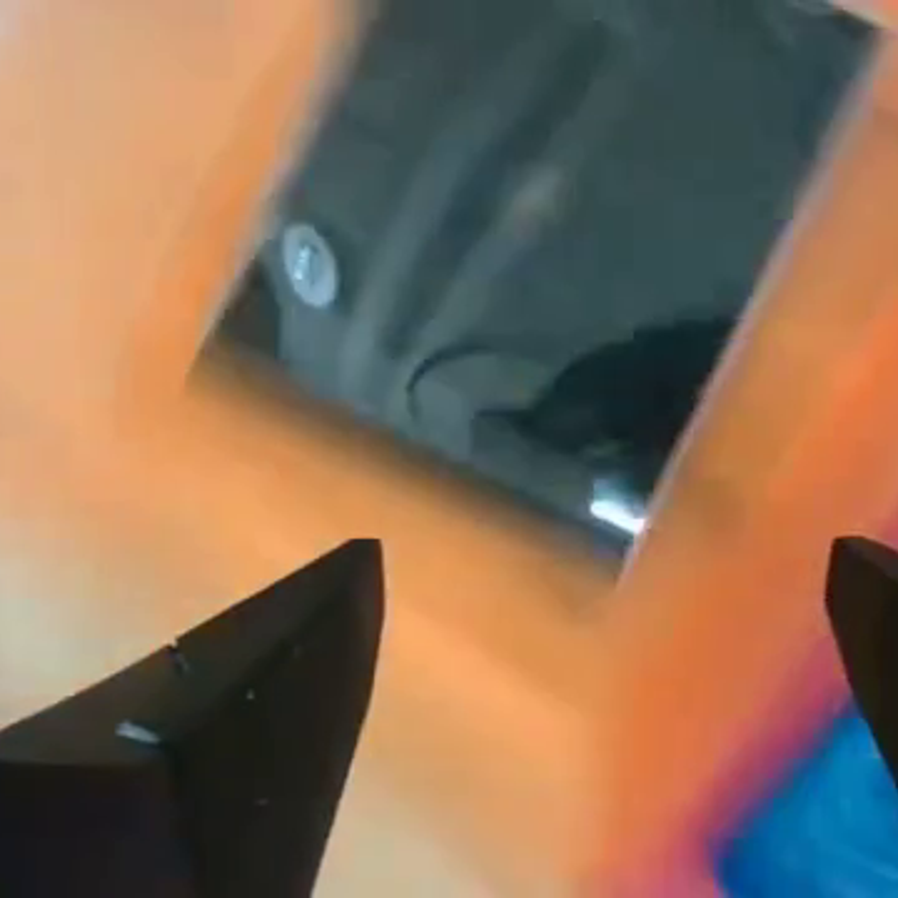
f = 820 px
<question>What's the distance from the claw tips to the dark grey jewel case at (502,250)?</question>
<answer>0.123 m.</answer>
